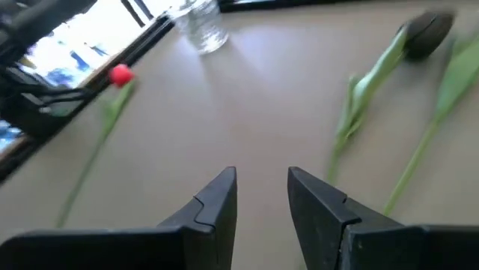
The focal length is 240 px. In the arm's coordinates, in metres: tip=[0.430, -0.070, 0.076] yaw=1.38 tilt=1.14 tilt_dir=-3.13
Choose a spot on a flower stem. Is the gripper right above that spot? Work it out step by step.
Flower stem: pixel (431, 130)
Going straight down, the gripper lands at: (308, 236)
Offset right in the image ~ 0.100 m
Offset up in the image ~ 0.060 m
Image right, in the arm's axes = (cos(yaw), sin(yaw)) = (cos(1.38), sin(1.38)) = (0.190, 0.982)
Image up, in the arm's axes = (-sin(yaw), cos(yaw)) = (-0.982, 0.190)
Move = offset right * image right + offset up * image up = 0.100 * (0.190, 0.982) + 0.060 * (-0.982, 0.190) = (-0.040, 0.110) m
New position = tip + move = (0.430, -0.070) + (-0.040, 0.110) = (0.390, 0.040) m
Length of the move = sqrt((-0.040)**2 + 0.110**2) = 0.117 m
Lined up (within 0.02 m)? 0.117 >= 0.02, so no
